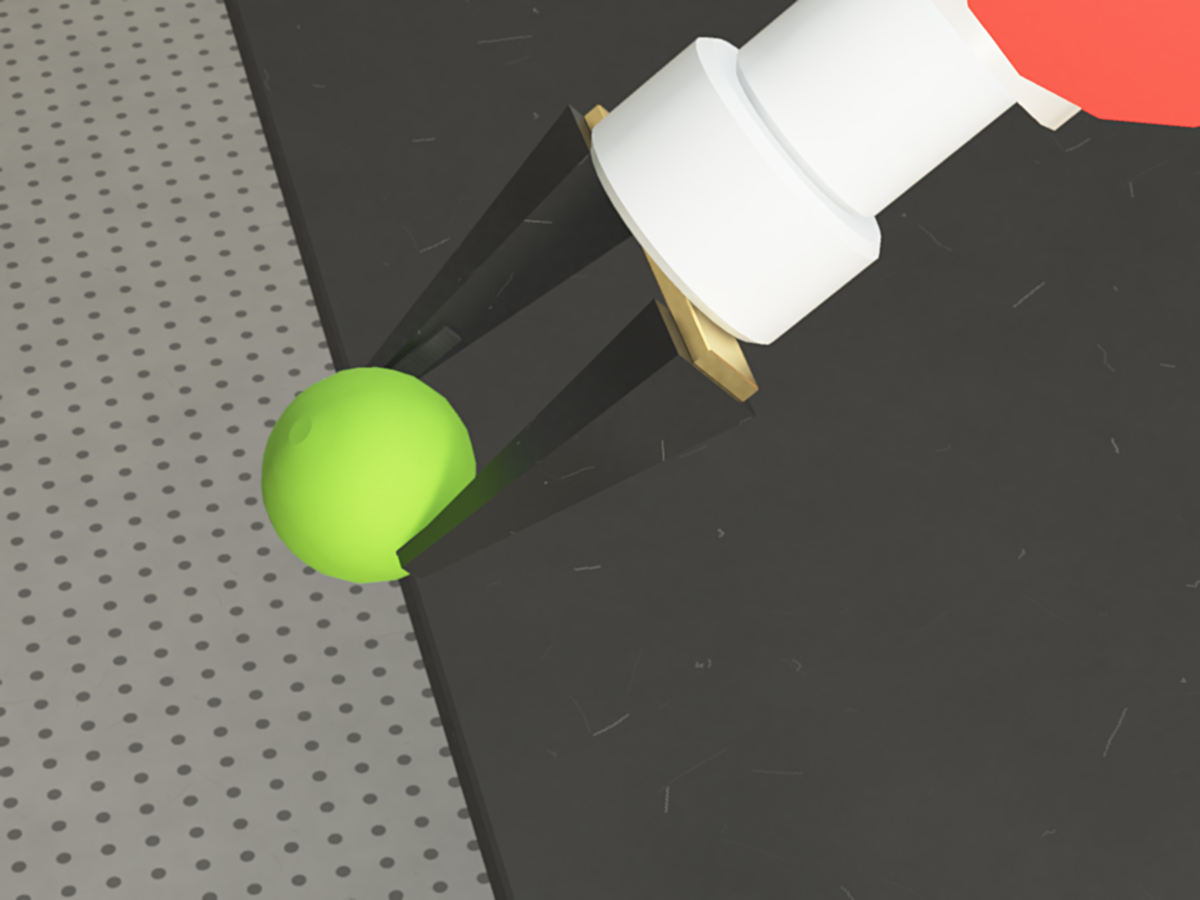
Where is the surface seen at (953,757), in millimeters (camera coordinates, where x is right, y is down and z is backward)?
(122, 106, -945)

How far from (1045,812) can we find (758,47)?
333 millimetres

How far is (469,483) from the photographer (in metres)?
0.733

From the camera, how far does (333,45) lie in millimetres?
1302

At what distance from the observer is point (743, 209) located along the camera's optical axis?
2.277ft

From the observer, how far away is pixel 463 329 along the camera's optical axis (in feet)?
2.565

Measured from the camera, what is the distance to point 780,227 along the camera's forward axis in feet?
2.283

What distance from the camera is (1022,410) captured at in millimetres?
1090

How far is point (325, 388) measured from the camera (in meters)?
0.754

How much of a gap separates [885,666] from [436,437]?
288 mm

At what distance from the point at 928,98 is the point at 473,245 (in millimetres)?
148

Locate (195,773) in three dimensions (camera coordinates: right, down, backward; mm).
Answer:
(-260, 208, -1760)

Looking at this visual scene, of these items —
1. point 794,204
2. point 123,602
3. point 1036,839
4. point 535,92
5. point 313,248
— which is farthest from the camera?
point 123,602

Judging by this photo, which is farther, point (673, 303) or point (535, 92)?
point (535, 92)

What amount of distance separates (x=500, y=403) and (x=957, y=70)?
43.4 cm

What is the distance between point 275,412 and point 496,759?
112.1 cm

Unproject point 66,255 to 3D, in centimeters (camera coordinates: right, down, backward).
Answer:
(-42.8, -15.6, -219.3)

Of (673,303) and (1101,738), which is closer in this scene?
(673,303)

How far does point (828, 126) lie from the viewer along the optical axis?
0.694 m

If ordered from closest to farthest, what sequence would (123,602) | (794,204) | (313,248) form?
(794,204), (313,248), (123,602)

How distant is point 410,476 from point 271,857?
3.309ft

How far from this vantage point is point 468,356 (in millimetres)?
1118
